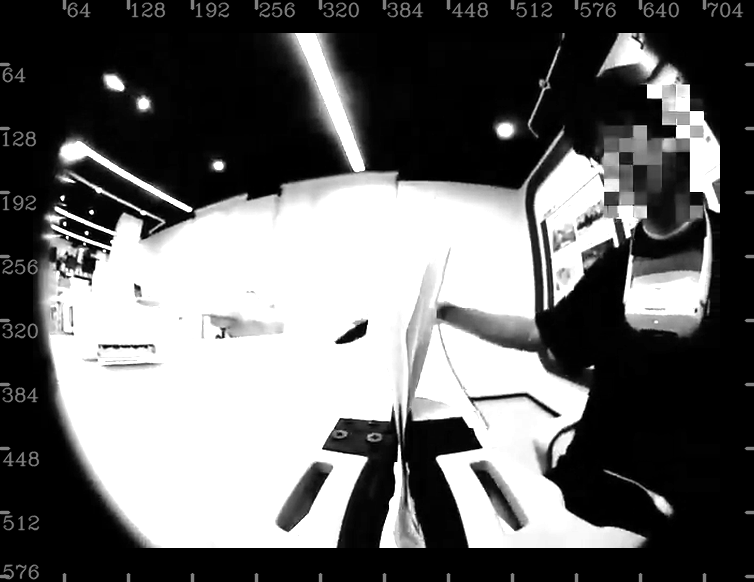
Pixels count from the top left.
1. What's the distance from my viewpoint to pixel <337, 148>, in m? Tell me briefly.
Looking through the camera, pixel <337, 148> is about 2.38 meters away.
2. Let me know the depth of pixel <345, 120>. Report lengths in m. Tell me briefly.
From the viewpoint of this photo, pixel <345, 120> is 1.58 meters away.
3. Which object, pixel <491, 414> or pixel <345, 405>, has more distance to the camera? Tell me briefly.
Of pixel <491, 414> and pixel <345, 405>, the one with the larger depth is pixel <491, 414>.
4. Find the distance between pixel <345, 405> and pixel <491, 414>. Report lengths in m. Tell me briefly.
distance from pixel <345, 405> to pixel <491, 414> is roughly 1.85 meters
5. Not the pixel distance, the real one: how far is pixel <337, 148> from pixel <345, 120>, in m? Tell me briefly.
From pixel <337, 148> to pixel <345, 120> it is 0.88 meters.
